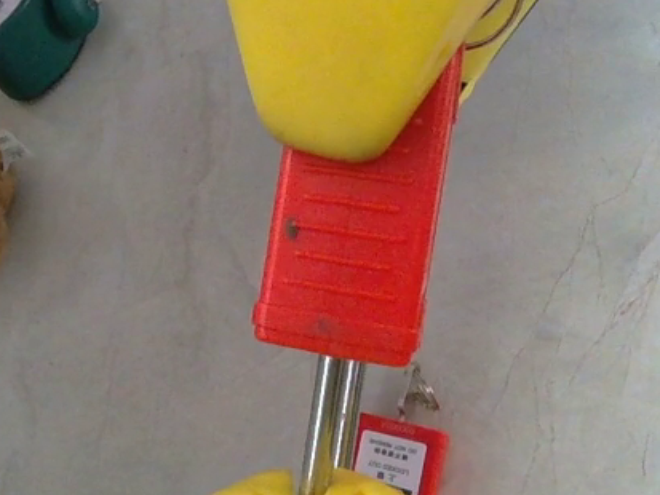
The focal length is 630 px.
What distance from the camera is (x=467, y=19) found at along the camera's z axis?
65 mm

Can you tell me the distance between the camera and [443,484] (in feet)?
0.871

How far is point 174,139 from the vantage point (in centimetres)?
37.3

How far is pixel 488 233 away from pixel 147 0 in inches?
11.11

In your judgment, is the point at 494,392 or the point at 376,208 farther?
the point at 494,392

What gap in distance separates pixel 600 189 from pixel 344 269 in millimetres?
251

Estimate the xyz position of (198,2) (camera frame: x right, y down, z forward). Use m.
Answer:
(-0.085, -0.159, 0.408)

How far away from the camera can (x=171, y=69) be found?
39.4cm

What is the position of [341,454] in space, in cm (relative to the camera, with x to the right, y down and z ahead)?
(0.2, 2.8, 8.5)

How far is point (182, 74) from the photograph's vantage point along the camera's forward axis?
390 millimetres

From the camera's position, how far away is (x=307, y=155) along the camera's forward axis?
3.01 inches

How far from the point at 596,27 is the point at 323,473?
1.014 ft

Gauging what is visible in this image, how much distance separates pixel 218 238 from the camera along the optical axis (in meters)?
0.340

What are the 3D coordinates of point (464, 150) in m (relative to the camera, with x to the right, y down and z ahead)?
(0.067, -0.048, 0.319)

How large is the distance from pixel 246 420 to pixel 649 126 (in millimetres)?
233

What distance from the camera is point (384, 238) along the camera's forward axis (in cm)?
7.5

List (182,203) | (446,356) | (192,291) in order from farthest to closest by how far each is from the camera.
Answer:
(182,203)
(192,291)
(446,356)

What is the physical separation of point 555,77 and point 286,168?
10.99 inches

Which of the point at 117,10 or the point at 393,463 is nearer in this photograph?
the point at 393,463

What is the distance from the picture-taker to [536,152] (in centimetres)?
30.8

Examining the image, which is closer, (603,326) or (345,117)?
(345,117)

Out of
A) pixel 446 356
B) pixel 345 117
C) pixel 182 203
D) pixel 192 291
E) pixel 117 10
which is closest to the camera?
pixel 345 117

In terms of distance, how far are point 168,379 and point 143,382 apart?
1.5cm
